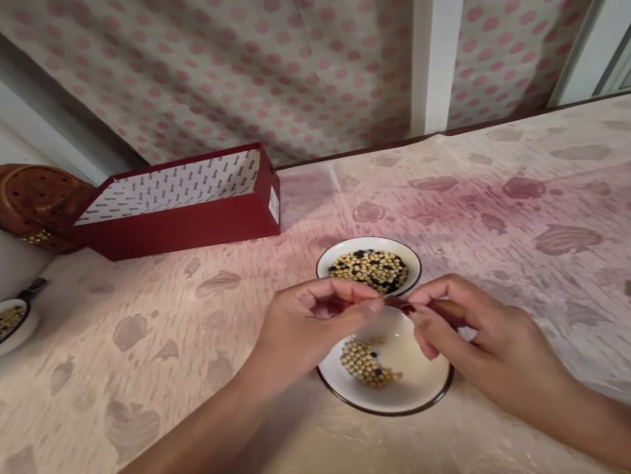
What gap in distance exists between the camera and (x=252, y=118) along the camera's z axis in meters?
0.650

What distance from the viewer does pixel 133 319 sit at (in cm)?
39.0

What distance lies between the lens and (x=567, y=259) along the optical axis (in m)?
0.349

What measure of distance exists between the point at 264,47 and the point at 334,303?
61.9 cm

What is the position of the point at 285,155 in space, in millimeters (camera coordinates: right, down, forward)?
(-82, -287, 761)

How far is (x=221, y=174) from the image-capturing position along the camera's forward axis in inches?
22.42

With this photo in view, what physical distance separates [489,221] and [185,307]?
1.419 feet

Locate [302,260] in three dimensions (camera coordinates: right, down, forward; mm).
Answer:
(-21, 43, 415)

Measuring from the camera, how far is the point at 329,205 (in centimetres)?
49.8

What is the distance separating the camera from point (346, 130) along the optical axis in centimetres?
75.3

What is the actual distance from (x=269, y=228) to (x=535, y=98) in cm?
73.5

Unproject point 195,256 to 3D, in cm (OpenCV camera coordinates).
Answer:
(-19.9, 4.3, 46.8)

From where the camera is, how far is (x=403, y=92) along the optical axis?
2.110 ft

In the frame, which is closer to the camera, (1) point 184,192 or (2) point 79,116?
(1) point 184,192

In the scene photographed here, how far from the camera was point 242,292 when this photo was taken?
1.283ft

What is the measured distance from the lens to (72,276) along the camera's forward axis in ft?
1.609

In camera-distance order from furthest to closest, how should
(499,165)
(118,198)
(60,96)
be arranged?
1. (60,96)
2. (118,198)
3. (499,165)

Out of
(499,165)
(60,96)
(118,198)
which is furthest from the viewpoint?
(60,96)

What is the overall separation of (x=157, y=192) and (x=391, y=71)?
22.89 inches

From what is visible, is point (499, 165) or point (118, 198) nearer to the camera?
point (499, 165)

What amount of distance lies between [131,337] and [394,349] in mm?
327

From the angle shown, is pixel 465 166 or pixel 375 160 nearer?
pixel 465 166

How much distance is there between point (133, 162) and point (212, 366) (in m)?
0.823
